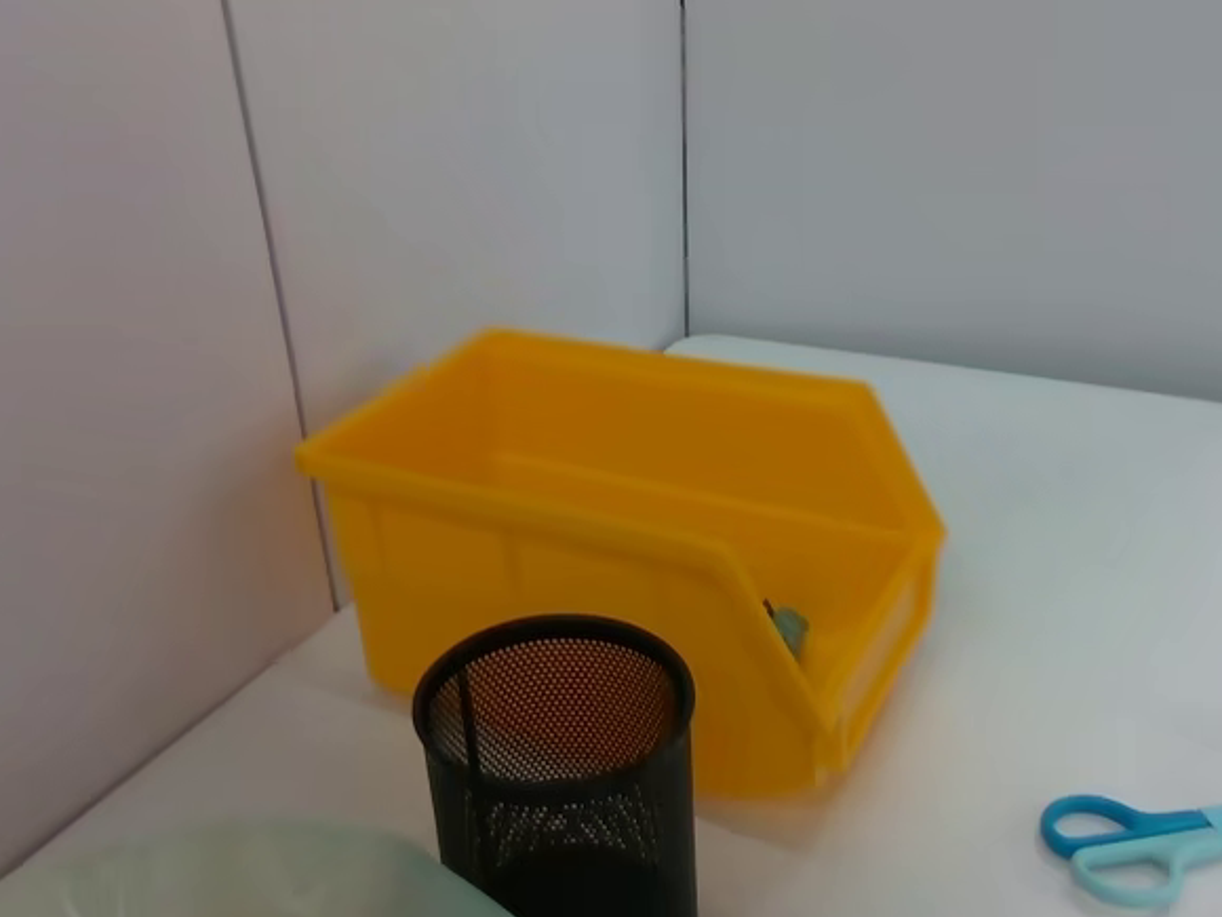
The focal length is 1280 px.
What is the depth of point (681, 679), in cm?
37.8
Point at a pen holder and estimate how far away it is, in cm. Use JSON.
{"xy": [561, 812], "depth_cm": 34.7}
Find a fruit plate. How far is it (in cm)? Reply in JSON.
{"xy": [247, 915], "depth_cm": 39.5}
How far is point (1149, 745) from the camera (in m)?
0.49
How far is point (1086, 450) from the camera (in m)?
0.70
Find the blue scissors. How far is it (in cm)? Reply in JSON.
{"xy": [1130, 842], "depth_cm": 43.5}
